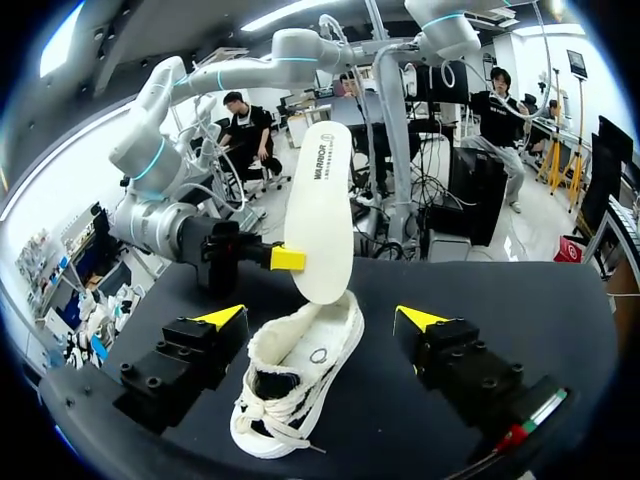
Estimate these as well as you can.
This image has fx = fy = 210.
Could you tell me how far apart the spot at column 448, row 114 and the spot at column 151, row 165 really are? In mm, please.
Roughly 4724 mm.
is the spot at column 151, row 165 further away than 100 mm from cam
Yes.
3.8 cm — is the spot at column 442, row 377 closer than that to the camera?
No.
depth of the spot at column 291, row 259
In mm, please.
It's roughly 243 mm from the lens.
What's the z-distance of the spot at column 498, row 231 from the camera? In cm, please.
About 127.3 cm from the camera.
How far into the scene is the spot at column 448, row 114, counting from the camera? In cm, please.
Close to 321.1 cm.
